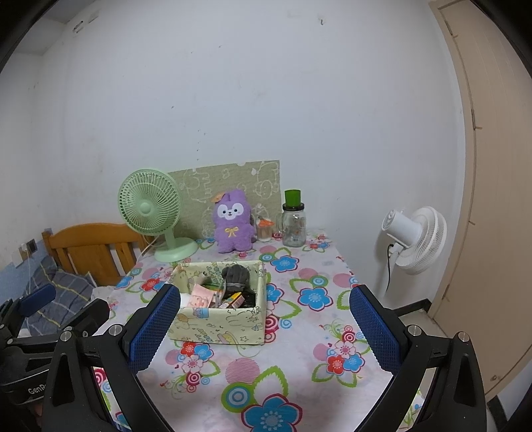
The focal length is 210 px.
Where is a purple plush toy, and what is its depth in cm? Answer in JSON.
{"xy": [233, 233], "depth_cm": 66.7}
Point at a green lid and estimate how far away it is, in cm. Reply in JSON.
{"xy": [292, 195], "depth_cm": 63.1}
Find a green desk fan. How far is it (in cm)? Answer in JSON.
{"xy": [148, 195], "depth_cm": 52.3}
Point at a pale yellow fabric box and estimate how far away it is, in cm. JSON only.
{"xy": [195, 324], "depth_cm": 31.0}
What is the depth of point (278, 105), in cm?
64.1
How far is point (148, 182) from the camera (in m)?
0.514
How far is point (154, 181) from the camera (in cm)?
51.8
